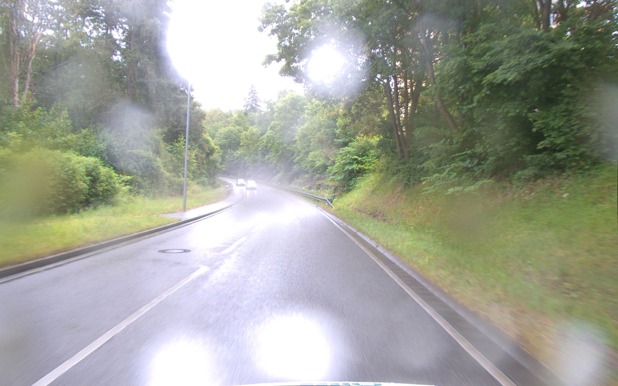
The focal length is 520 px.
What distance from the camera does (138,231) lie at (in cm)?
1597

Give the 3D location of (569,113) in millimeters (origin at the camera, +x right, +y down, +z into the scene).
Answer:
(7288, -2088, 14806)

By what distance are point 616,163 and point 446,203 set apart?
838cm

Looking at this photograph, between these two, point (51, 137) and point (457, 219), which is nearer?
point (457, 219)

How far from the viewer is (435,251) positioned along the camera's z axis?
10999 millimetres

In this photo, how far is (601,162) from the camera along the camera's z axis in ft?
47.0

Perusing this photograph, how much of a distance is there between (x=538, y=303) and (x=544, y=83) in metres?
10.7

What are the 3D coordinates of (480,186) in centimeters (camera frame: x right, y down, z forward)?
(609, -11, 1905)

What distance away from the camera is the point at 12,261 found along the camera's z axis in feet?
30.0

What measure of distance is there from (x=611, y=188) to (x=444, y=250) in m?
5.12

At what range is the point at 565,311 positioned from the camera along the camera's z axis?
6039 millimetres

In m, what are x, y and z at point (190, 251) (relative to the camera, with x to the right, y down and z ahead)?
(-3.00, 1.41, 12.60)

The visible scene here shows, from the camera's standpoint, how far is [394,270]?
32.9 ft

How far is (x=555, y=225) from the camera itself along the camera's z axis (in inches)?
479

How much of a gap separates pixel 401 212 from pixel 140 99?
27.6 meters

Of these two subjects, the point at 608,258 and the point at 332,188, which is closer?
the point at 608,258

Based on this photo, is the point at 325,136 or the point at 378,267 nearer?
the point at 378,267

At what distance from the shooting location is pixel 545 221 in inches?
503

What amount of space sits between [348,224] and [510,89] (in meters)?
8.82

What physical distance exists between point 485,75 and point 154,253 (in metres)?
11.2

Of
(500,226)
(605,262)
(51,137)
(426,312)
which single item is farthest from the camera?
(51,137)

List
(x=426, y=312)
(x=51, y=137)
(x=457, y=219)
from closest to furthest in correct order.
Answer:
(x=426, y=312)
(x=457, y=219)
(x=51, y=137)

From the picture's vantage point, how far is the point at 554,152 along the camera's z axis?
16.3m
